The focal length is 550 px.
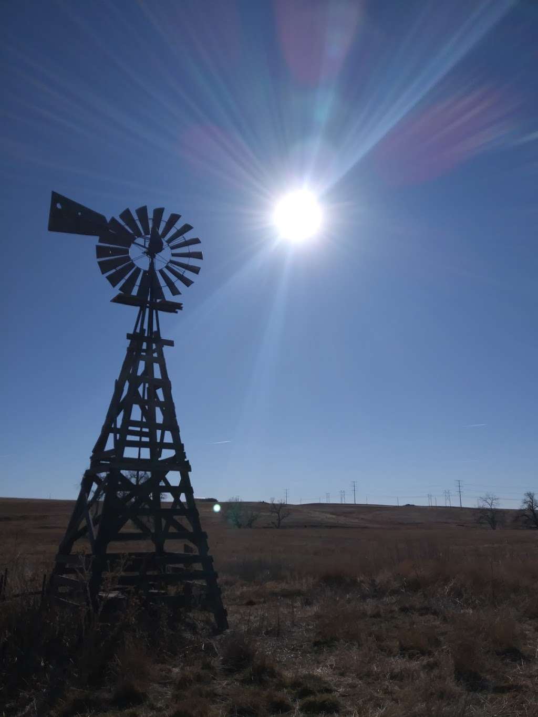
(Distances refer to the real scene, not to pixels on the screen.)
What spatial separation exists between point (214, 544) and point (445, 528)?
146 feet

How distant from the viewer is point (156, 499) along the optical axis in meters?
10.7

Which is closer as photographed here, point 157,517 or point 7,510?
point 157,517

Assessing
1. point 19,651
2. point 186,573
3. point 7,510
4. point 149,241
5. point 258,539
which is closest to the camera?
point 19,651

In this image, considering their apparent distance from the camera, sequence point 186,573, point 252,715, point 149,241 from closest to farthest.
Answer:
1. point 252,715
2. point 186,573
3. point 149,241

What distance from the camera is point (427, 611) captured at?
1105 centimetres

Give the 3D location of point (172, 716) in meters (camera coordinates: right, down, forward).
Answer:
(-1.00, 3.71, 5.72)

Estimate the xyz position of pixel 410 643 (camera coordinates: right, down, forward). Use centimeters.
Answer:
(212, 427, 828)

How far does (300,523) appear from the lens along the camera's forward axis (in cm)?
7525

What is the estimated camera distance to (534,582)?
12961mm

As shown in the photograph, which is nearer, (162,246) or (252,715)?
(252,715)

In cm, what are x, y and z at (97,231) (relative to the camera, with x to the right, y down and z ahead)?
(-348, -258, 1120)

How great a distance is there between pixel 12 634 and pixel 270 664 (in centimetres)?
336

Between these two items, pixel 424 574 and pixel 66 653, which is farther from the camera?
pixel 424 574

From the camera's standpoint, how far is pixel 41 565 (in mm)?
13703

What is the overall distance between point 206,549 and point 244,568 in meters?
8.07

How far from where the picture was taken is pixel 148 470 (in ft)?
33.1

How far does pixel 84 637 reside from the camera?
7.12m

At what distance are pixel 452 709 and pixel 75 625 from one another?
503 centimetres

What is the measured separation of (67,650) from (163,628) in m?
1.60

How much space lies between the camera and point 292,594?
13.5 m

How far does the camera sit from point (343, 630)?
355 inches

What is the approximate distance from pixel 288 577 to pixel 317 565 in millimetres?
1727
